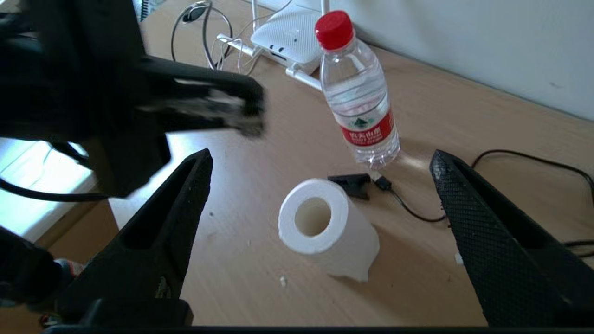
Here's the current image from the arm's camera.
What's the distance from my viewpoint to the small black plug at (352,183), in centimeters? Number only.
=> 39.3
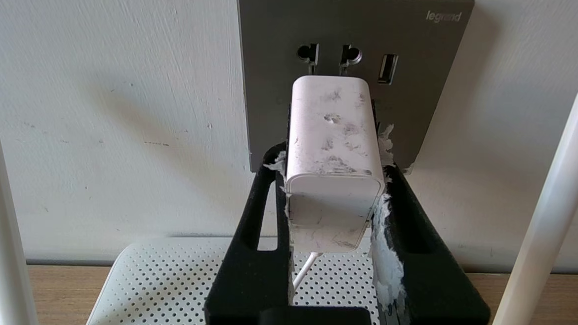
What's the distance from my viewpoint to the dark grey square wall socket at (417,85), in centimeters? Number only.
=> 13.9
